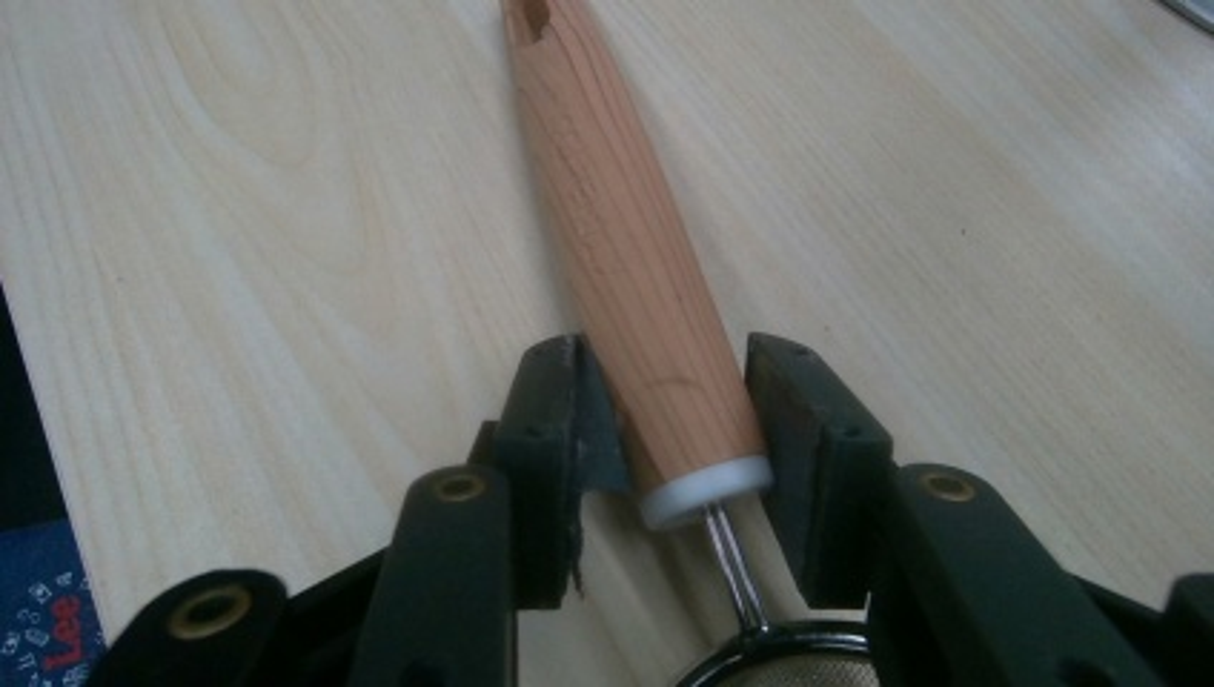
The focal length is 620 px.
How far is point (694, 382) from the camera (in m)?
0.084
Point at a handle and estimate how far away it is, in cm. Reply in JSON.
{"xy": [654, 333], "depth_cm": 8.7}
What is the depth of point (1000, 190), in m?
0.126
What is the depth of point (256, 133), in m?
0.132
